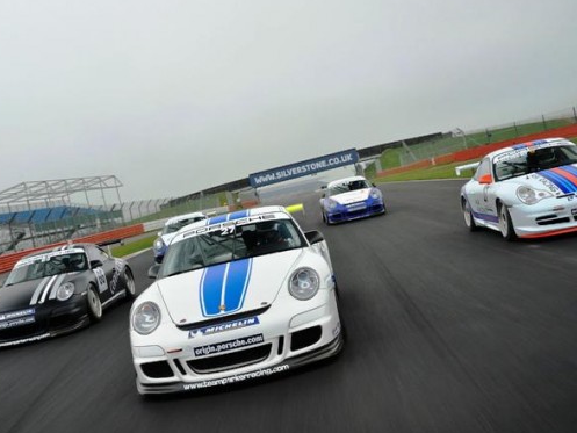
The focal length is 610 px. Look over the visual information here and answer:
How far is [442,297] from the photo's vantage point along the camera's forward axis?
610 centimetres

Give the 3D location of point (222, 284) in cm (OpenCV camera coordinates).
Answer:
(-52, 54, 479)

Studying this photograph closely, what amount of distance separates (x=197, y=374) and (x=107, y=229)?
115ft

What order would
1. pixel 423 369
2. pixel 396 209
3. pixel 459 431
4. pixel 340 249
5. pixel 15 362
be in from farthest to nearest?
1. pixel 396 209
2. pixel 340 249
3. pixel 15 362
4. pixel 423 369
5. pixel 459 431

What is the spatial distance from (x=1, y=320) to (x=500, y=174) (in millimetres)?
7095

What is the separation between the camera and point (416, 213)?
15.8m

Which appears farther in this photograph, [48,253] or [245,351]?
[48,253]

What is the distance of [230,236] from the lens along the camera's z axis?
19.5 ft

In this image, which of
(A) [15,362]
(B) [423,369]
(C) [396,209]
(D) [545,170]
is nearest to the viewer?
(B) [423,369]

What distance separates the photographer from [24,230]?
3552 centimetres

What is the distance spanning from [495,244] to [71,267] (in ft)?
20.2

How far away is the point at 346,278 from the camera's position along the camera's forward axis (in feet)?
27.2

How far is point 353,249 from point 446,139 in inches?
1686

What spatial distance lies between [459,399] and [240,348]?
1.50m

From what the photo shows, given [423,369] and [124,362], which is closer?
[423,369]

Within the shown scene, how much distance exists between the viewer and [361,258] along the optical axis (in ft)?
32.3

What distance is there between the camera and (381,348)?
15.6 ft

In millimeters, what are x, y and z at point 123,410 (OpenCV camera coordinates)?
(-1189, 1398, 4395)

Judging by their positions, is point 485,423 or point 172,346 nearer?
point 485,423

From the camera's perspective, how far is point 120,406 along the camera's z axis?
4.49 meters

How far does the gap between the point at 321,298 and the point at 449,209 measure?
11.3 m

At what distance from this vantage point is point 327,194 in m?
18.3

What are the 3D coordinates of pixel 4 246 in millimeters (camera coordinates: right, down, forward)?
(-14686, 1561, 31434)
